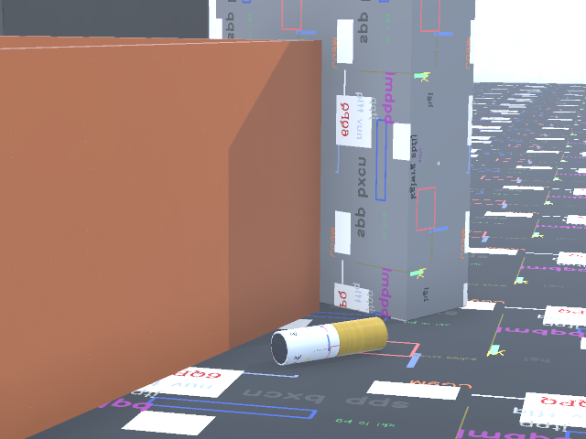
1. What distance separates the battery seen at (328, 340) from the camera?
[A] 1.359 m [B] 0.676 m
B
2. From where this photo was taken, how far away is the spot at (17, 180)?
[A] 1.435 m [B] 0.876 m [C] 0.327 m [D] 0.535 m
D
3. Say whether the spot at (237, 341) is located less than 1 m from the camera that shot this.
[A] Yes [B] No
A
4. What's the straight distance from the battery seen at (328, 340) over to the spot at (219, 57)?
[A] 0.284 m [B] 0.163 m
B
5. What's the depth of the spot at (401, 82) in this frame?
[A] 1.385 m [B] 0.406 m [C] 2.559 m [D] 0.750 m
D
